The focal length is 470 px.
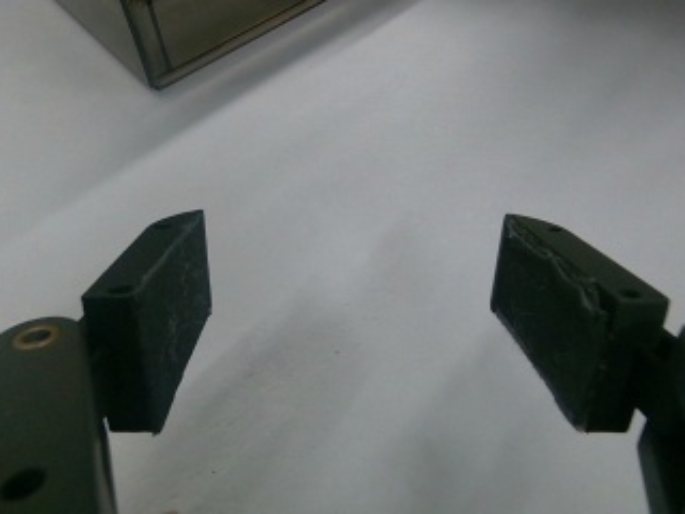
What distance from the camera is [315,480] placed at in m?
0.116

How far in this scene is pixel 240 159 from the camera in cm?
16.4

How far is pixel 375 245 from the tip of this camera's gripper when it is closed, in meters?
0.045

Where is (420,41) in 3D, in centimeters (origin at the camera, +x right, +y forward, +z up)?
(3.4, 20.3, 9.3)

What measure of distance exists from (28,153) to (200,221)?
10.0 centimetres

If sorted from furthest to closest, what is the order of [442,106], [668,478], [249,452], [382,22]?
[382,22], [442,106], [249,452], [668,478]

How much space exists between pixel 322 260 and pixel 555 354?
0.077m

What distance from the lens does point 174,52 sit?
17.0cm

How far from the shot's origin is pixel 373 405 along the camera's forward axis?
12.6 centimetres

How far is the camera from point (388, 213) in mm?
158

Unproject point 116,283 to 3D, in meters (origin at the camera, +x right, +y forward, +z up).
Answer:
(-0.037, 0.074, -0.004)

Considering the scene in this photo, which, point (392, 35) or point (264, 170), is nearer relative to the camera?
point (264, 170)

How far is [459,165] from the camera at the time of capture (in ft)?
0.559

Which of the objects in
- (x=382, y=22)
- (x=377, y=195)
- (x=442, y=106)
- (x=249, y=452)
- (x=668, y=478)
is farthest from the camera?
(x=382, y=22)

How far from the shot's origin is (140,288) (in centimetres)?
7.3

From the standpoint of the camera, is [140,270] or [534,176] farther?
[534,176]

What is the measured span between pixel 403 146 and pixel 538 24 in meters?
0.104

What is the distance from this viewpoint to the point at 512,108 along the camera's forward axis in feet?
0.615

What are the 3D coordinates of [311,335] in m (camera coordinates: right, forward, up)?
(-0.009, 0.135, -0.023)

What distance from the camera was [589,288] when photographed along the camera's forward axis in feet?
0.255

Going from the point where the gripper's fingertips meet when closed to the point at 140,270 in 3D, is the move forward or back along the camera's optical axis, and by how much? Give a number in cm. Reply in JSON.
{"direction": "back", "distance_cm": 3.0}

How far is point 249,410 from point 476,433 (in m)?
0.061

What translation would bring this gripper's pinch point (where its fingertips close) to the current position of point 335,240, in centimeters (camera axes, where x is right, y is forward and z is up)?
(-0.3, 4.3, 0.1)

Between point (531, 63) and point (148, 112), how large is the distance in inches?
6.29

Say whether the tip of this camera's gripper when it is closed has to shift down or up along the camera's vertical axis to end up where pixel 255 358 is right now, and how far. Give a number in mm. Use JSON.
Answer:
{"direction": "down", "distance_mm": 33}

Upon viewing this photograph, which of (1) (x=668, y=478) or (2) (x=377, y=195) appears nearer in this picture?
(1) (x=668, y=478)

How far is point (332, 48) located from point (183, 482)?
0.170 metres
